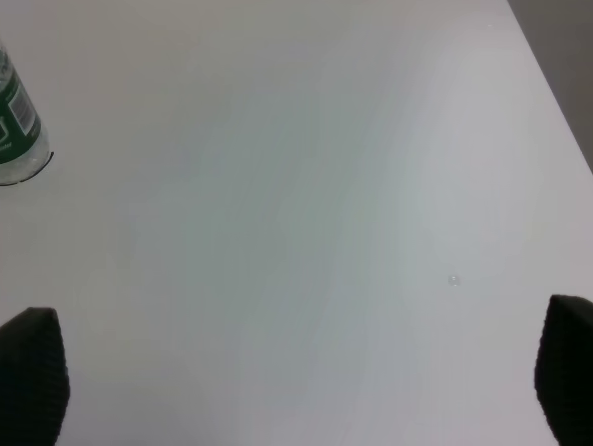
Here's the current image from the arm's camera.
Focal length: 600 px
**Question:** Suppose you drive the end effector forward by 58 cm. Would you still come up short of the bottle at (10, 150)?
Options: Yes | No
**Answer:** No

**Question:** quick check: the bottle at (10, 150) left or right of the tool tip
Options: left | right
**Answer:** left

